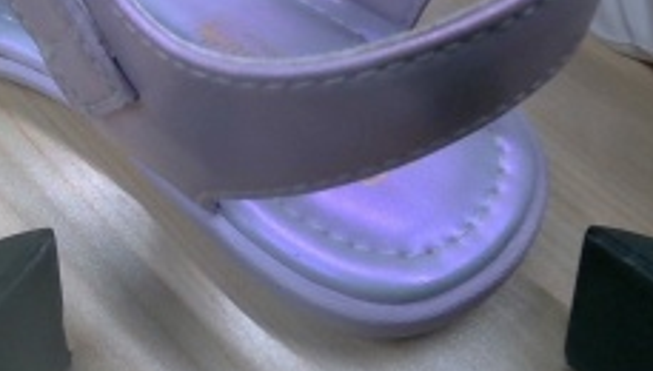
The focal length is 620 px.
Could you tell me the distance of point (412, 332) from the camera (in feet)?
0.324

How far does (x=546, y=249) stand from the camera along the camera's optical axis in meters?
0.113

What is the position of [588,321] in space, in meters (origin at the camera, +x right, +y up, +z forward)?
(0.035, -0.018, 0.086)

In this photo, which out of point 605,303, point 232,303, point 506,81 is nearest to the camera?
point 506,81

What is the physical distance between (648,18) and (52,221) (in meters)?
0.121

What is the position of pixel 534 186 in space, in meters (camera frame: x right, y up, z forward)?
(0.035, 0.000, 0.109)

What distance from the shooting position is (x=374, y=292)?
0.310 ft

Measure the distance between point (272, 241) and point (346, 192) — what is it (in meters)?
0.015

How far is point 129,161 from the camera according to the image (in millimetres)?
116

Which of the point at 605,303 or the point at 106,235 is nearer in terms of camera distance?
the point at 605,303

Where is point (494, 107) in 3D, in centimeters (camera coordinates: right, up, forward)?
(1.6, 0.8, 6.4)

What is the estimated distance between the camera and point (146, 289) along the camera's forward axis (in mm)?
103

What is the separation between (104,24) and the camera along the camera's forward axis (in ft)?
0.194

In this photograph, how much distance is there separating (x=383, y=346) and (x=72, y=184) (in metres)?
0.064

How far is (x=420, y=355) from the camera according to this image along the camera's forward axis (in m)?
0.101

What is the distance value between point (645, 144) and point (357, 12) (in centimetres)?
6.2

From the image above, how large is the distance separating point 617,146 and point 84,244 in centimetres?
10.2

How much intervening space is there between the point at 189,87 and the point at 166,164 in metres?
0.015

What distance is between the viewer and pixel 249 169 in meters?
0.063

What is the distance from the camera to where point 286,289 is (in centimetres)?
9.7

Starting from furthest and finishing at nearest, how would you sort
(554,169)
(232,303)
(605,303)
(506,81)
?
(554,169)
(232,303)
(605,303)
(506,81)

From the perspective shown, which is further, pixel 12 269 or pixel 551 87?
pixel 551 87

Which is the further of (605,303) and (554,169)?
(554,169)
